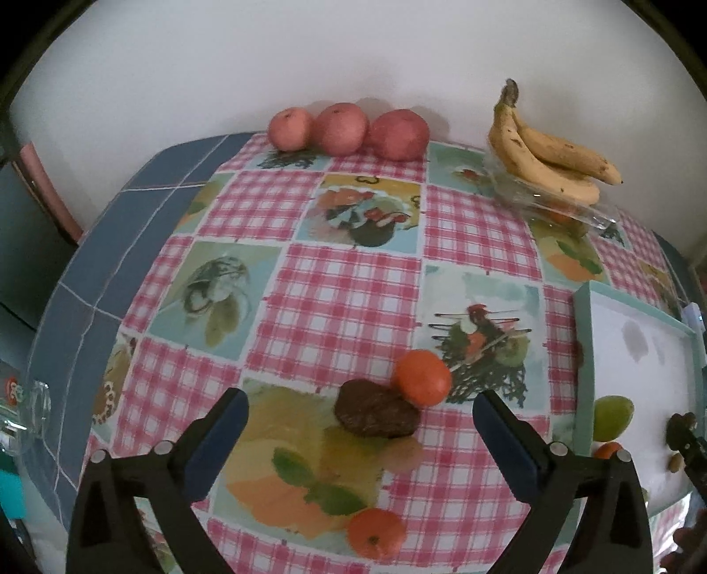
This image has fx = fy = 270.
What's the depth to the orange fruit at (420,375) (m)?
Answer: around 0.158 metres
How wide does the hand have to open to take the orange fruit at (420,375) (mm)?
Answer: around 32 millimetres
